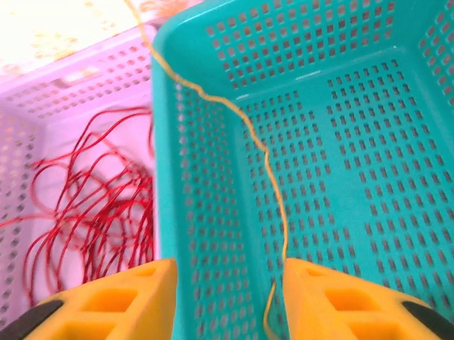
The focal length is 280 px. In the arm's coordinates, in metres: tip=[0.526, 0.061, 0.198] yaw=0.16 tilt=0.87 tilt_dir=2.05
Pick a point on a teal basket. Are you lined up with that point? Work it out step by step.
Teal basket: at (213, 177)
Where the gripper would land, going straight down: (298, 271)
Offset right in the picture ≈ -0.061 m
Offset up in the picture ≈ 0.079 m
Picture right, in the arm's axes = (cos(yaw), sin(yaw)) = (cos(0.16), sin(0.16)) = (0.987, 0.159)
Picture up, in the arm's axes = (-sin(yaw), cos(yaw)) = (-0.159, 0.987)
Move = offset right × picture right + offset up × picture up = -0.061 × (0.987, 0.159) + 0.079 × (-0.159, 0.987) = (-0.073, 0.068) m
New position = tip + move = (0.526, 0.061) + (-0.073, 0.068) = (0.453, 0.129) m
Distance to move = √((-0.073)² + 0.068²) = 0.100 m
Lined up (within 0.02 m)? 0.100 ≥ 0.02, so no
